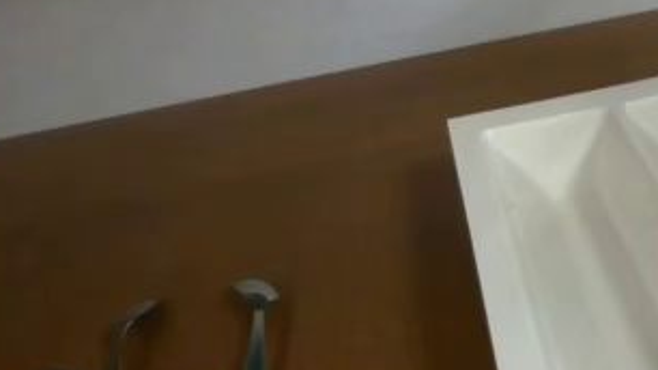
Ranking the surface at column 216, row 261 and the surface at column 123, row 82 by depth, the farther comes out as the surface at column 123, row 82.
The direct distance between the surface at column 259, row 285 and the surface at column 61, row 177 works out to 26.8 centimetres.
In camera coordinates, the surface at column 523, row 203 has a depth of 40.3 centimetres.
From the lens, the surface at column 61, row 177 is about 59.9 centimetres away.
